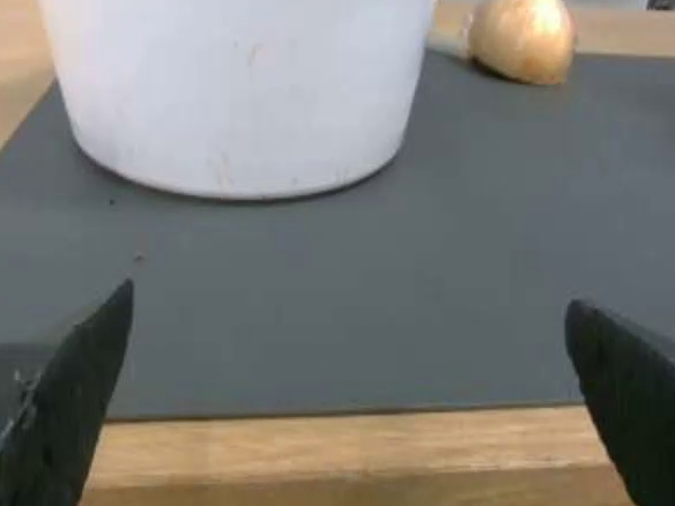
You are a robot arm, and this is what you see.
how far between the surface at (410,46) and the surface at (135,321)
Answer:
17.2 cm
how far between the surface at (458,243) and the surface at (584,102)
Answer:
24.9 cm
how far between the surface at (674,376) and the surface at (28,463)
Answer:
10.6 cm
